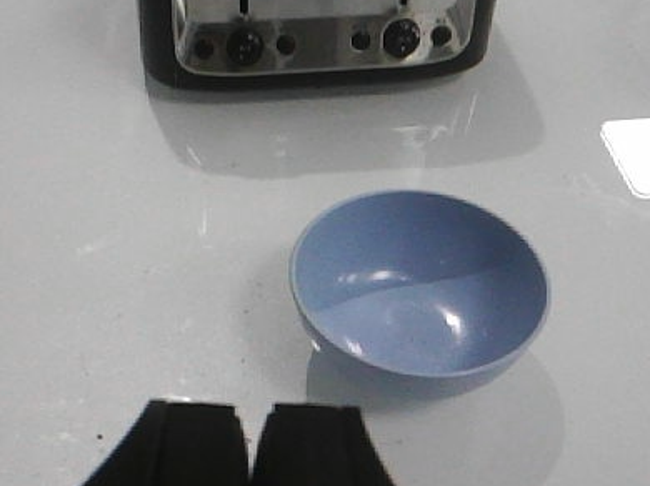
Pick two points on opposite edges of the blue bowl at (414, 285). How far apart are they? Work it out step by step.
True span ≈ 13.2 cm
Opposite edges: (294, 254), (543, 316)
Span in the image = sqrt((543 - 294)^2 + (316 - 254)^2) = 257 px
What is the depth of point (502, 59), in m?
0.66
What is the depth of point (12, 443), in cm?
42.5
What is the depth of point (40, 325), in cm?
47.9
